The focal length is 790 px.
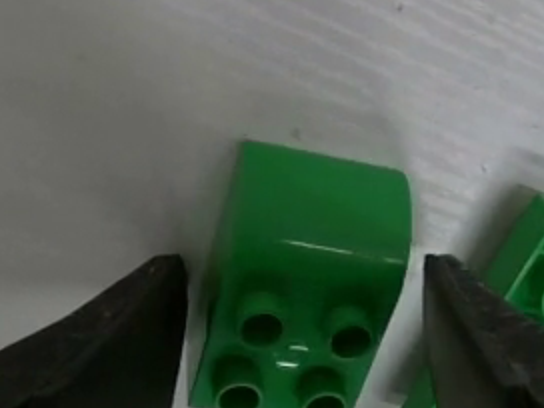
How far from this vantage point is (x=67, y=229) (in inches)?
5.71

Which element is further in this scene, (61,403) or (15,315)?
(15,315)

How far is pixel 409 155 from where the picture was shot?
14.4 cm

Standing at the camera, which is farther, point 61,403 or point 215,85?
point 215,85

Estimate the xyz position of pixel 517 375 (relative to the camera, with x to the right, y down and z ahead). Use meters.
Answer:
(0.027, 0.019, 0.085)

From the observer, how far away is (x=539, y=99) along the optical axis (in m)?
0.141

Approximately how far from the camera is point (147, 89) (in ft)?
0.436

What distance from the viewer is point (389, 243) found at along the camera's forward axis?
0.134 meters

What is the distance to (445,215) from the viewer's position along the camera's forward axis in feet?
0.497

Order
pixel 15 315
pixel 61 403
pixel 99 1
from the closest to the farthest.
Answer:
1. pixel 61 403
2. pixel 99 1
3. pixel 15 315

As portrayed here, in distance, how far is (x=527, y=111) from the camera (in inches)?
5.59

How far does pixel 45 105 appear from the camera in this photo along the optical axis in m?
0.133

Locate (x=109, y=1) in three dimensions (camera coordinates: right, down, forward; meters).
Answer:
(-0.026, -0.032, 0.125)

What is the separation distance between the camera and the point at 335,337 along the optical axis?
13.8 centimetres

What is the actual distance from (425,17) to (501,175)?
36 mm

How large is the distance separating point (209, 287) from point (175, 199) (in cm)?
1.7

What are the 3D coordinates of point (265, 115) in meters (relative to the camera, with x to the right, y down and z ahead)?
(-0.001, -0.016, 0.137)

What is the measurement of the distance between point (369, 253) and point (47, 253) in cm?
6.0

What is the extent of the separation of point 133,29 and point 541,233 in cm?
8.1

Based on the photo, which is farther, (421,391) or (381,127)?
(421,391)

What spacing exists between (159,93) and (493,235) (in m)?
0.071

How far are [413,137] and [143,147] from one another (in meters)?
0.048

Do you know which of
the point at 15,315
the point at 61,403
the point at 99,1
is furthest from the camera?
the point at 15,315
